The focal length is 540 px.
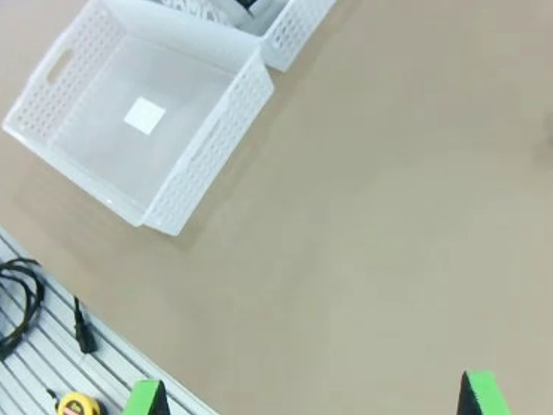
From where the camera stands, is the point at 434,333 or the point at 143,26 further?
the point at 143,26

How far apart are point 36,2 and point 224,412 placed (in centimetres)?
75.1

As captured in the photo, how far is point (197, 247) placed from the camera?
0.547 meters

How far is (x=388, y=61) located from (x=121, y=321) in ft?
1.280

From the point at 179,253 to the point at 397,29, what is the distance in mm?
331

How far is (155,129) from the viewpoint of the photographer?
0.621 m

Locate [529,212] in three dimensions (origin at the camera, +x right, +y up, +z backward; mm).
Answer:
(222, -3, -441)

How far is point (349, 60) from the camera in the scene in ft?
1.841

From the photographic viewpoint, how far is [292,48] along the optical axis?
1.874 feet

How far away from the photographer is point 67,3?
2.607ft

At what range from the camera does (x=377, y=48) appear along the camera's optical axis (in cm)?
55.5

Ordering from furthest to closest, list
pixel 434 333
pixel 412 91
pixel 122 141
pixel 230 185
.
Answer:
pixel 122 141
pixel 230 185
pixel 412 91
pixel 434 333

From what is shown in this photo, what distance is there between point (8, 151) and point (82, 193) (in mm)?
186

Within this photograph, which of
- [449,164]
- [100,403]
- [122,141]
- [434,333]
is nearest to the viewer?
[434,333]

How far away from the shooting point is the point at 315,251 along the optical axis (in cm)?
50.1

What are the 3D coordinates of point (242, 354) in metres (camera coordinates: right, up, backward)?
(-0.033, -0.136, -0.491)

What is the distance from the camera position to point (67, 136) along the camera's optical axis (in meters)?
0.673

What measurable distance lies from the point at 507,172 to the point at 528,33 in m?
0.162

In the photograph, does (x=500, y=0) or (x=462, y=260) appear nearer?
(x=462, y=260)

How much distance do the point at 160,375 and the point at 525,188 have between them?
0.487 meters

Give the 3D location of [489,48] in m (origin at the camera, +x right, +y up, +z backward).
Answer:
(0.215, 0.165, -0.510)

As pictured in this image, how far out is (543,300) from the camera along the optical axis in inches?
16.25
